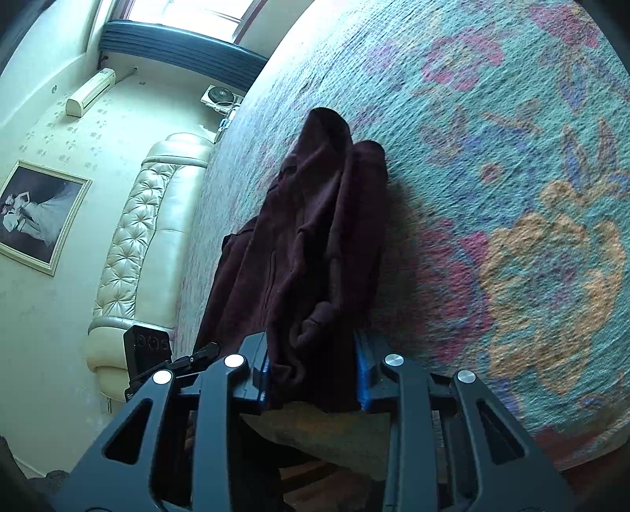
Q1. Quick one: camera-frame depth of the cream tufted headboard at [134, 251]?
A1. ~124.3 centimetres

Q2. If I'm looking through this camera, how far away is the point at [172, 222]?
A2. ~138.2 centimetres

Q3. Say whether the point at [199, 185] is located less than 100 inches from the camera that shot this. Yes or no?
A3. yes

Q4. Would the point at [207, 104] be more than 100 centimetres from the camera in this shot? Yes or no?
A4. yes

